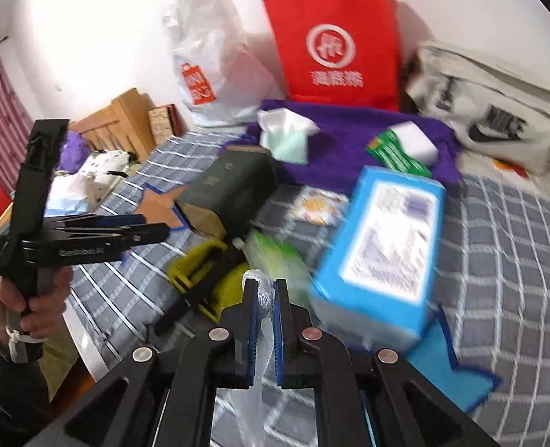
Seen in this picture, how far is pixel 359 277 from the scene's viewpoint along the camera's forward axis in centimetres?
16.9

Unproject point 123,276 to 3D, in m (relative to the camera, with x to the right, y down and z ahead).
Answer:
(-0.212, 0.075, 0.293)

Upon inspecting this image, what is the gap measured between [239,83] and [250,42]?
0.633ft

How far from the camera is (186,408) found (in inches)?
1.73

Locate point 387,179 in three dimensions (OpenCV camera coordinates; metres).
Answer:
(0.114, -0.044, 0.227)

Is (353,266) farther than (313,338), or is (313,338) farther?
(353,266)

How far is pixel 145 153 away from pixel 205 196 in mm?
875

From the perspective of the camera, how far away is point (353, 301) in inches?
6.27

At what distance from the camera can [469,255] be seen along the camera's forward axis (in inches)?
8.03

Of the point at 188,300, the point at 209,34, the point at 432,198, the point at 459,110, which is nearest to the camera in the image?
the point at 432,198

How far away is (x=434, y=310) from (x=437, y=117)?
0.33m

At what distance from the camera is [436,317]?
0.18 metres

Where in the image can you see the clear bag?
(260, 355)

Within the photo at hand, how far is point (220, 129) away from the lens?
53.4 centimetres

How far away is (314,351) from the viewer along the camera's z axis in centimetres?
7.2

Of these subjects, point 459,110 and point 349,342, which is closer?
point 349,342

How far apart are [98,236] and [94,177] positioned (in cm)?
129.7

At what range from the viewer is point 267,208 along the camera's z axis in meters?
0.32
